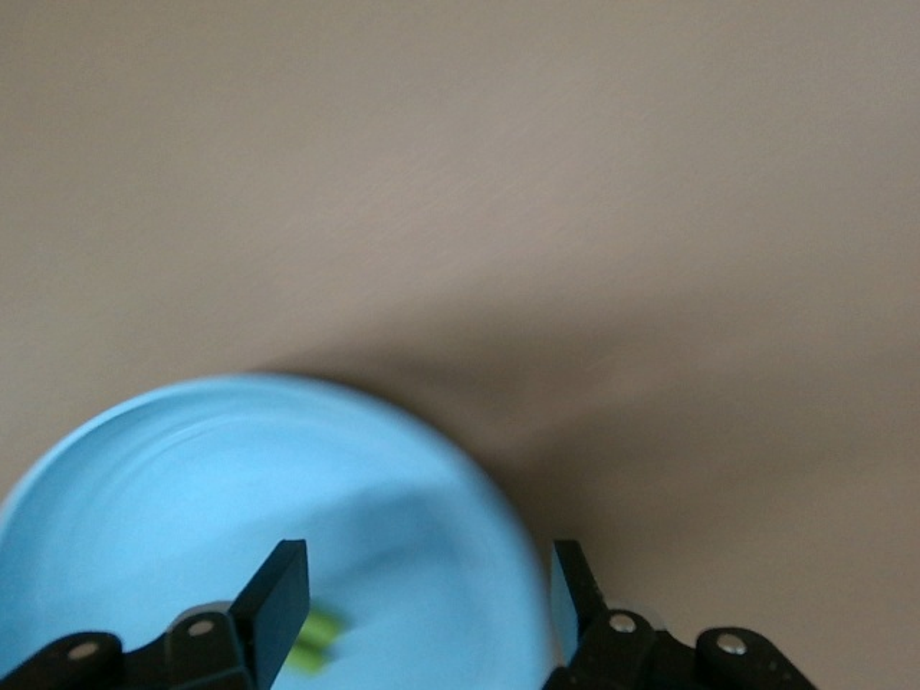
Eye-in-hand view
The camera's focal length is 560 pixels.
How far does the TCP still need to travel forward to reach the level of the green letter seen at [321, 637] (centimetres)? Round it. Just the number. 4
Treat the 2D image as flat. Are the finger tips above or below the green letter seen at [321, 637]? above
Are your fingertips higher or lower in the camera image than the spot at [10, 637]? higher
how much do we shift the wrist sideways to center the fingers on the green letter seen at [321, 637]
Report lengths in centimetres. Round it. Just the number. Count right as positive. -4
